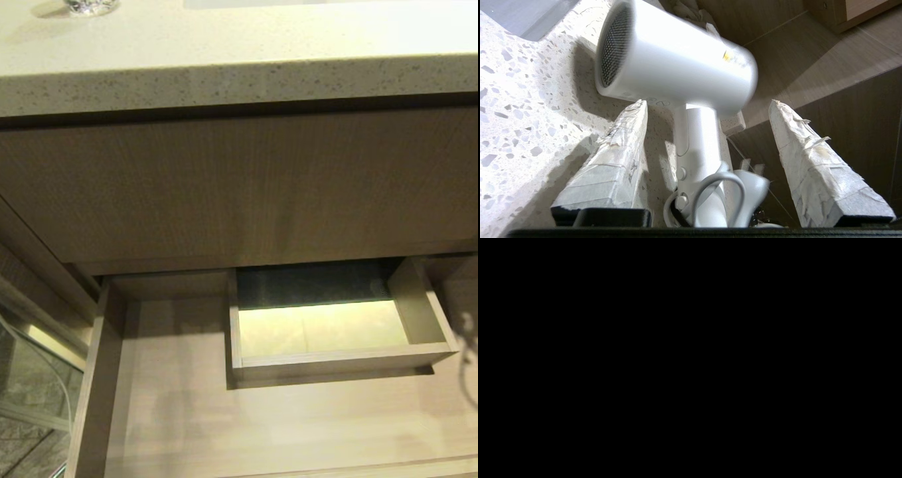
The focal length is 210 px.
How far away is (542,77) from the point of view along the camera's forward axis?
0.382 feet

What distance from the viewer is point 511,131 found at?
93mm

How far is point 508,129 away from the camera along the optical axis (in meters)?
0.092

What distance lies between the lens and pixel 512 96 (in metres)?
0.098
